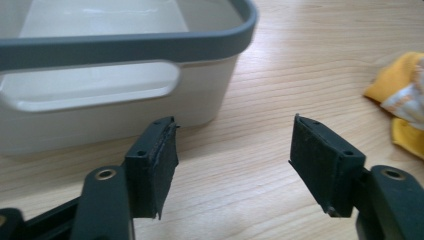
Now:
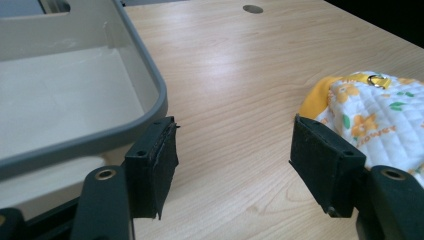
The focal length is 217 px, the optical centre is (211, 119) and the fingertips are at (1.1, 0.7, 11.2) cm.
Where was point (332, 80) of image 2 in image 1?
[420, 56]
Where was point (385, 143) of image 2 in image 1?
out of view
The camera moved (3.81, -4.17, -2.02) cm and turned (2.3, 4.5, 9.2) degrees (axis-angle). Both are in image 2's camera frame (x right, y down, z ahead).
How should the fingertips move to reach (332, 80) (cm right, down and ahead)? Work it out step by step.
Match in image 1: (420, 56)
Lens distortion: small
Without the rotation = (420, 56) rotated by (-2.3, -4.5, -9.2) degrees = (376, 40)
Parallax in x = 376 - 332 = 44 px
Pixels from centre = 376 - 211 = 165 px
Depth = (focal length * move right - pixels from centre * move ahead) / parallax = (217 * 3.81 - 165 * (-2.02)) / 44 = (826.77 - (-333.3)) / 44 = 1160.07 / 44 = 26.4 cm
Right of the camera ≈ 14.9 cm
Down from the camera ≈ -4.8 cm
From the fingertips = (right, down, depth) - fingertips = (14.9, -4.8, 26.4) - (1.1, 0.7, 11.2) = (13.8, -5.5, 15.2) cm
If I closed now, would that point be between the fingertips? no
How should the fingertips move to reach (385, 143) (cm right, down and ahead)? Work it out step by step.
Match in image 1: out of view, so can't triangulate
Estimated depth ≈ 17.5 cm
Right of the camera ≈ 14.2 cm
Down from the camera ≈ 2.0 cm
From the fingertips = (right, down, depth) - fingertips = (14.2, 2.0, 17.5) - (1.1, 0.7, 11.2) = (13.1, 1.3, 6.3) cm
If I closed now, would that point be between the fingertips? no
